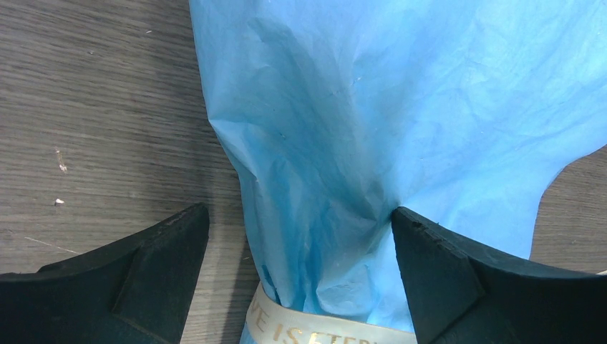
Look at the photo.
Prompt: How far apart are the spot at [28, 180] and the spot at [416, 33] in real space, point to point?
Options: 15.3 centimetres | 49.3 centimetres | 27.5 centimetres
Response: 15.3 centimetres

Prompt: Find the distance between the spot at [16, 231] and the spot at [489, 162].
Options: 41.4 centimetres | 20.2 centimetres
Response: 20.2 centimetres

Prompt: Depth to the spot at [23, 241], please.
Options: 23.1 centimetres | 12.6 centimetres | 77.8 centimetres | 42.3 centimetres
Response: 12.6 centimetres

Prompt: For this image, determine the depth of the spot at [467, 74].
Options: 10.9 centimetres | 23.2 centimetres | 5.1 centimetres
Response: 10.9 centimetres

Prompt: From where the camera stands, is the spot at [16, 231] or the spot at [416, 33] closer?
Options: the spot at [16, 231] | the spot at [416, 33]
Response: the spot at [416, 33]

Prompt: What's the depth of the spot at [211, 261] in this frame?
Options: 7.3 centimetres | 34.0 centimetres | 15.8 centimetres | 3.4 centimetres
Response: 15.8 centimetres

